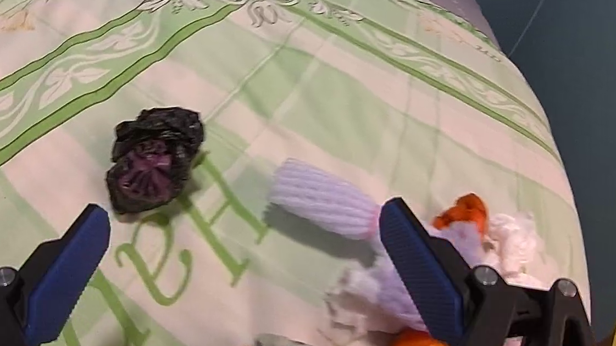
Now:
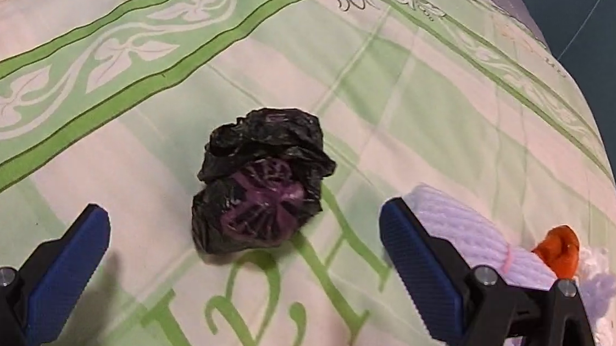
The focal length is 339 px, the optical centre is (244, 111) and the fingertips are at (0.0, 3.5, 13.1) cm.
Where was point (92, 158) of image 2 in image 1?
[43, 153]
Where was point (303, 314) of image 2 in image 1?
[189, 258]
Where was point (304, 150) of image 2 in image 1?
[174, 133]
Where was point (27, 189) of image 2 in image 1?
out of view
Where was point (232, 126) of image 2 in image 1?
[131, 122]
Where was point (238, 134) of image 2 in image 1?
[131, 125]
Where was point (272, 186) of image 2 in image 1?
[149, 157]
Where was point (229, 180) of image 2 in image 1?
[126, 157]
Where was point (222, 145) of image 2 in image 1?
[121, 134]
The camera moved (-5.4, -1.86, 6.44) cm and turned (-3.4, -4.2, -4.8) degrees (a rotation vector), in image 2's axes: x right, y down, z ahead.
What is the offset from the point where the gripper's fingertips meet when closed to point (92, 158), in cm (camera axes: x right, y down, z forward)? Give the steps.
Match in image 1: (43, 153)
Lens distortion: large, but it mostly cancels out here
With the camera's turn undone = (43, 153) rotated by (3.4, 4.2, 4.8) degrees = (74, 116)
Disparity in y = 116 - 158 = -42 px
Pixels from centre = 116 - 111 = 5 px
Depth = (focal length * move down - pixels from centre * move ahead) / disparity = (339 * (-1.86) - 5 * 6.44) / (-42) = (-630.54 - 32.2) / (-42) = -662.74 / (-42) = 15.8 cm
Right of the camera ~ -7.7 cm
Down from the camera ~ 2.4 cm
From the fingertips = (right, down, depth) - fingertips = (-7.7, 2.4, 15.8) - (0.0, 3.5, 13.1) = (-7.7, -1.1, 2.7) cm
Would the fingertips close on that exact spot? no
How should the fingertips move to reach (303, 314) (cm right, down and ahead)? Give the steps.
Match in image 1: (189, 258)
Lens distortion: too large to triangulate
Depth by eye ~ 13.8 cm
Right of the camera ~ 2.8 cm
Down from the camera ~ 9.7 cm
From the fingertips = (right, down, depth) - fingertips = (2.8, 9.7, 13.8) - (0.0, 3.5, 13.1) = (2.8, 6.2, 0.7) cm
Would the fingertips close on that exact spot? no
